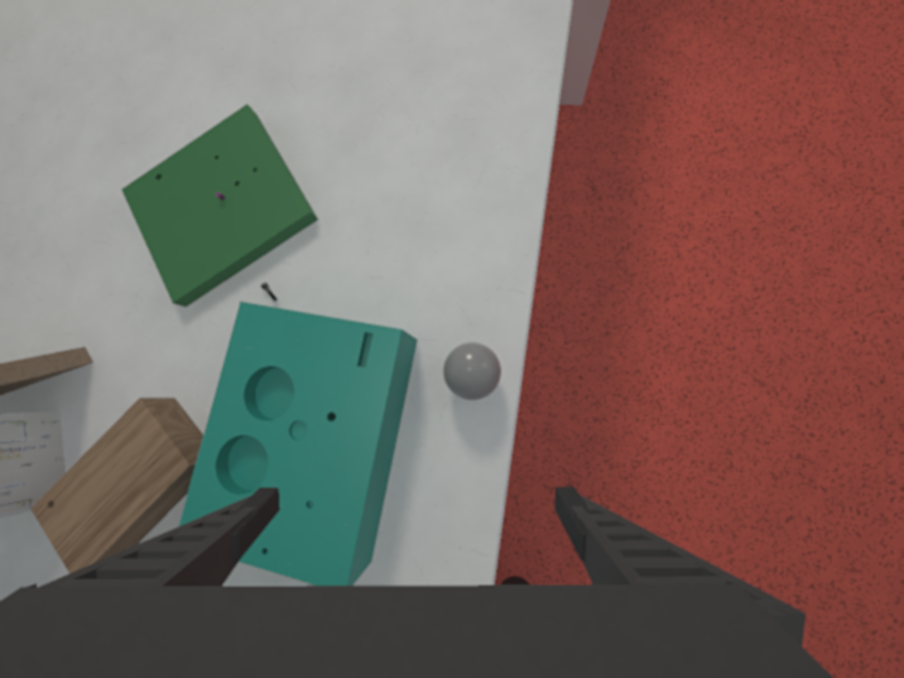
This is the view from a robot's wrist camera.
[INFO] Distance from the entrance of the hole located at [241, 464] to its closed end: 12 millimeters
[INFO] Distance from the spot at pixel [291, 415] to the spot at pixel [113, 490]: 164 millimeters
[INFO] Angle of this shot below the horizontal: 78°
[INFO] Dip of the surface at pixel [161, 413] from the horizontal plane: 89°
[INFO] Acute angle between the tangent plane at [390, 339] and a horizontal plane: 1°
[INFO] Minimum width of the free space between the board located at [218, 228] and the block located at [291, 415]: 57 millimeters
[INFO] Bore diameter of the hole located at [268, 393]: 39 millimeters
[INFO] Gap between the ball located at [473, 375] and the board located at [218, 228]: 176 millimeters
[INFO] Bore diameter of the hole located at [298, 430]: 14 millimeters
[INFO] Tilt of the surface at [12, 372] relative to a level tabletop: 90°
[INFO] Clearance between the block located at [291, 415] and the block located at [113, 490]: 17 millimeters
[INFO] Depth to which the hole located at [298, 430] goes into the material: 3 millimeters
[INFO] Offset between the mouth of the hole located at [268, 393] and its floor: 12 millimeters
